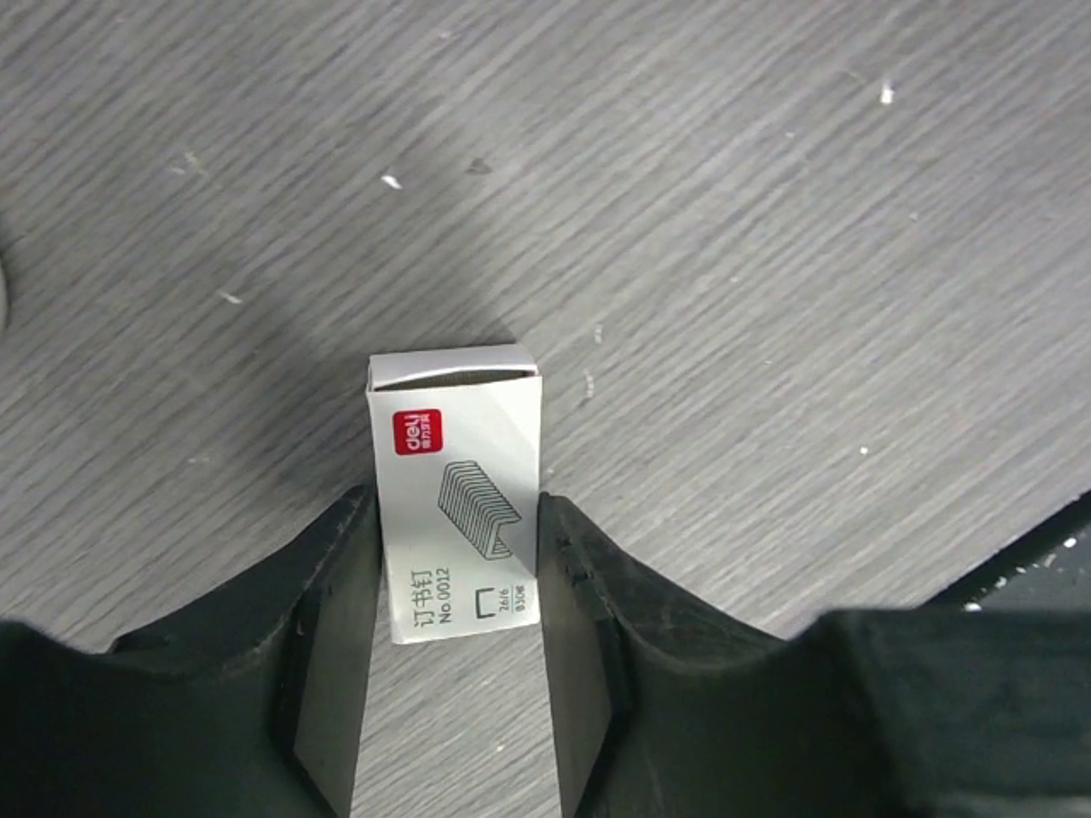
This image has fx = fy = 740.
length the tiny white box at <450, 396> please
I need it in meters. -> 0.056 m.
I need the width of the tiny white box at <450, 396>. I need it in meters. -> 0.029 m.
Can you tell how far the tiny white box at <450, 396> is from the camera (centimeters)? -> 12.8 cm.
